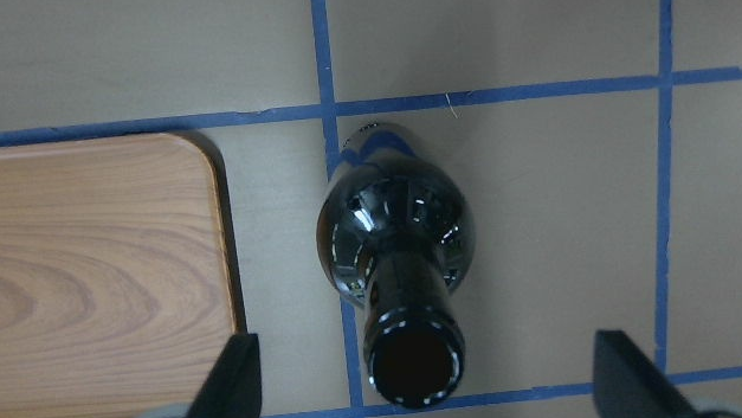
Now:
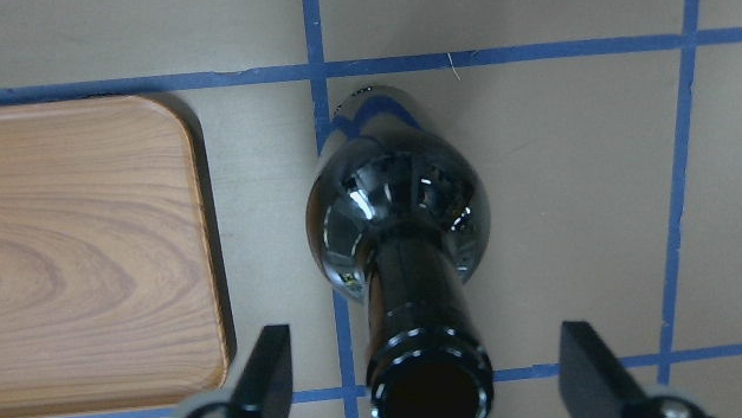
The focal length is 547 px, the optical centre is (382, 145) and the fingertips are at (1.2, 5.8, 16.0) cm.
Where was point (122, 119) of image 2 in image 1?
[153, 154]
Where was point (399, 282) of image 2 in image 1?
[392, 276]
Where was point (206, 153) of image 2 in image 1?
[228, 184]
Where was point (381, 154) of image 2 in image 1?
[381, 178]
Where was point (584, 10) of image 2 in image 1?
[567, 54]
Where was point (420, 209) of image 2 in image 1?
[414, 222]
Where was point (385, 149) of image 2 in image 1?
[385, 174]
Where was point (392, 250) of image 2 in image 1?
[387, 255]
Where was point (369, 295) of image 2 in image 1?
[369, 296]
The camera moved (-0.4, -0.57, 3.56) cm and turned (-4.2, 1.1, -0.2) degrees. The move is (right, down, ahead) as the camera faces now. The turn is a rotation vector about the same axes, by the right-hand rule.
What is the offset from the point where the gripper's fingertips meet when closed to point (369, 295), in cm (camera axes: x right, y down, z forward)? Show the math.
Same point in image 1: (369, 296)
Lens distortion: small
Corrected for the turn = (369, 296) rotated by (4.2, -1.1, 0.2) degrees = (358, 254)
Parallax in y = 254 - 295 = -41 px
Pixels from centre = 254 - 145 = 109 px
Depth = (focal length * move down - pixels from centre * move ahead) / parallax = (547 * (-0.57) - 109 * 3.56) / (-41) = (-311.79 - 388.04) / (-41) = -699.83 / (-41) = 17.1 cm
Right of the camera = (x - centre x) * depth / focal length = (369 - 382) * 17.1 / 547 = -0.4 cm
Down from the camera = (y - centre y) * depth / focal length = (295 - 145) * 17.1 / 547 = 4.7 cm
Offset = (right, down, depth) - fingertips = (-0.4, 4.7, 17.1) - (1.2, 5.8, 16.0) = (-1.6, -1.1, 1.1) cm
Between the fingers? maybe
